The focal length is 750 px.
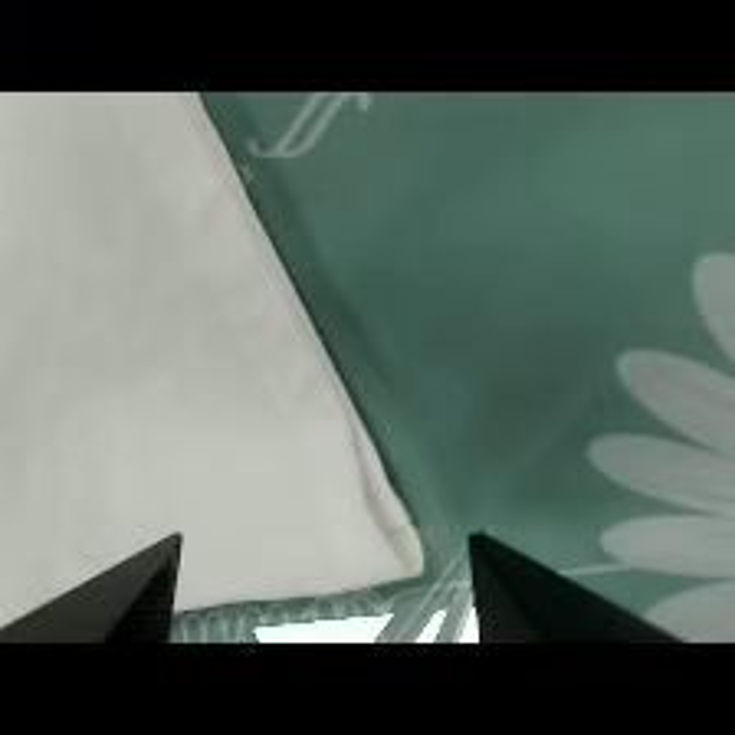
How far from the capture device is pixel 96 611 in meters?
0.143

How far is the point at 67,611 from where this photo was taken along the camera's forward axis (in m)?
0.142

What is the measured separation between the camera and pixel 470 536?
198 millimetres

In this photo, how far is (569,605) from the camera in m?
0.148

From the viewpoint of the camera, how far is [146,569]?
16.8 centimetres

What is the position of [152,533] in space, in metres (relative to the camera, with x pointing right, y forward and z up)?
(-0.061, 0.276, -0.046)

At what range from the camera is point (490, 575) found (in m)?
0.176

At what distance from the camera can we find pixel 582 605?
148mm

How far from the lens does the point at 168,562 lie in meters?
0.181

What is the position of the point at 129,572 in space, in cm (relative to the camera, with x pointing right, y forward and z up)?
(-4.2, 16.5, -3.6)

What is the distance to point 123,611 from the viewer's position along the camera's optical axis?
15.0cm

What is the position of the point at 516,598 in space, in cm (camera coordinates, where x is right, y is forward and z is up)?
(4.2, 16.1, -4.1)
